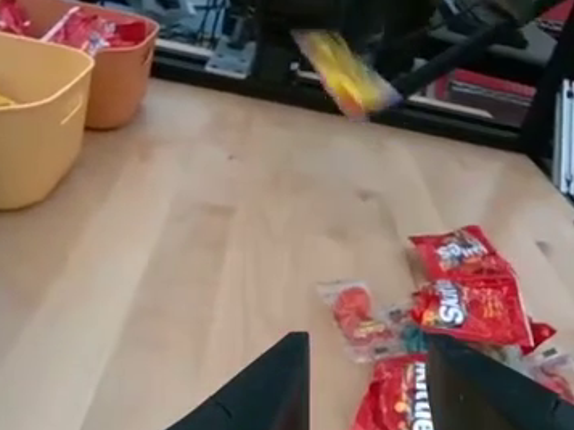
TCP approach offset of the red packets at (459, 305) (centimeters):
20
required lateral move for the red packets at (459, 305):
right
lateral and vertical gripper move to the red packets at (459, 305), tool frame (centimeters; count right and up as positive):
(7, -8)
